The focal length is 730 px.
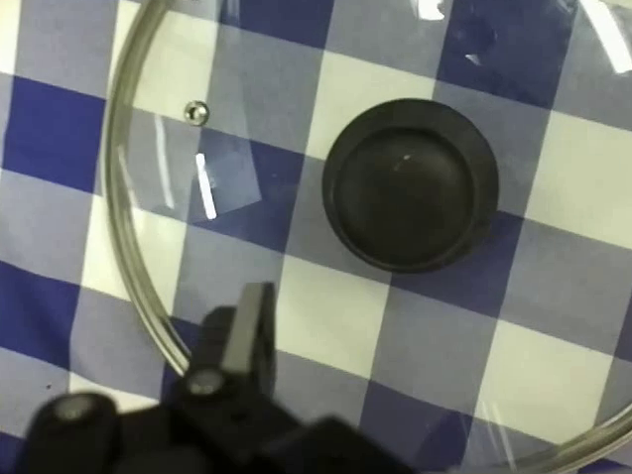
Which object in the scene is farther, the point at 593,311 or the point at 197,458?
the point at 593,311

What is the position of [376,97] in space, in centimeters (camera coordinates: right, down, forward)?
(2.3, -5.3, 27.4)

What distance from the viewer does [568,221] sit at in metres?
0.265

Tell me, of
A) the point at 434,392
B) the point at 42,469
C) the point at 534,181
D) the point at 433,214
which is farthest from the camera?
the point at 434,392

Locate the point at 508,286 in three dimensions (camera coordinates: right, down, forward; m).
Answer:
(0.073, 0.019, 0.274)

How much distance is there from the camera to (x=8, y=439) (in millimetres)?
343

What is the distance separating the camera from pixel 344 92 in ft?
0.907

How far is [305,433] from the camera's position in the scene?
9.7 centimetres

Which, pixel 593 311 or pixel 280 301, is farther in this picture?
pixel 280 301

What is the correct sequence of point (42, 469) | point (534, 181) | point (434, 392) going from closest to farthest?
1. point (42, 469)
2. point (534, 181)
3. point (434, 392)

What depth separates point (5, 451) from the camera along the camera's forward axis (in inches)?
13.57

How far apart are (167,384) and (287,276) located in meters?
0.074

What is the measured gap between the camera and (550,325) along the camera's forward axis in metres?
0.273

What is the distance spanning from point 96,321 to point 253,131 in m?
0.111

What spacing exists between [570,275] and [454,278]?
0.140 ft

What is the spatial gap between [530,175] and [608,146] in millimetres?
29

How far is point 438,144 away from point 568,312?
0.095m

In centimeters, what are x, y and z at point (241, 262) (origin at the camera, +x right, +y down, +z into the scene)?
(-3.0, 1.0, 30.0)

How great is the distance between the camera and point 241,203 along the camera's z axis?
295 mm

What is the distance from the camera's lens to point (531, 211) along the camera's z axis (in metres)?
0.267

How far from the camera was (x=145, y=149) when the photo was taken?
0.987 feet

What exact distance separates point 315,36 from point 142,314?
0.437 feet
